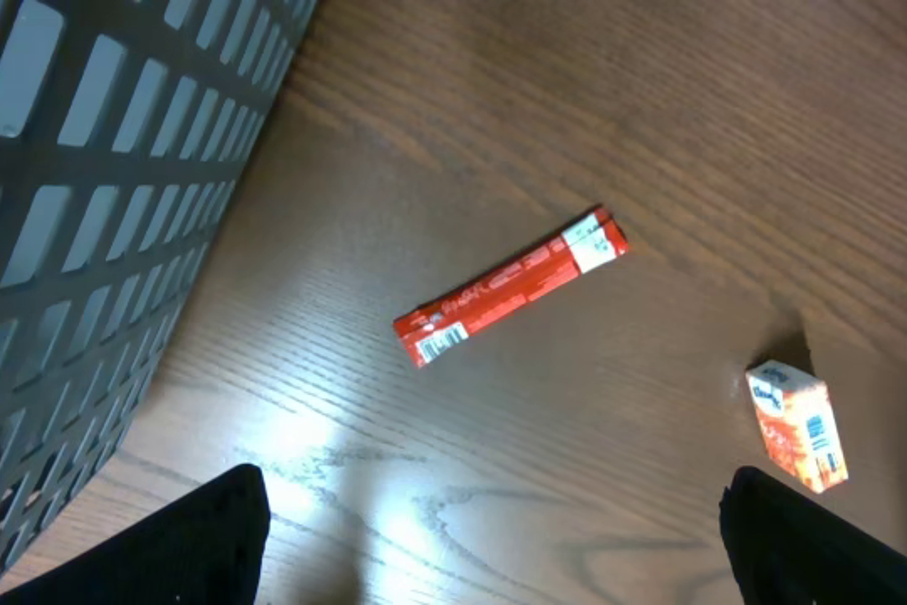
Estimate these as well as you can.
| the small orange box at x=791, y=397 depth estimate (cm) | 34.0 |
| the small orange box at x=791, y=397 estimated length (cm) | 8.6 |
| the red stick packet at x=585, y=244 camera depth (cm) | 35.2 |
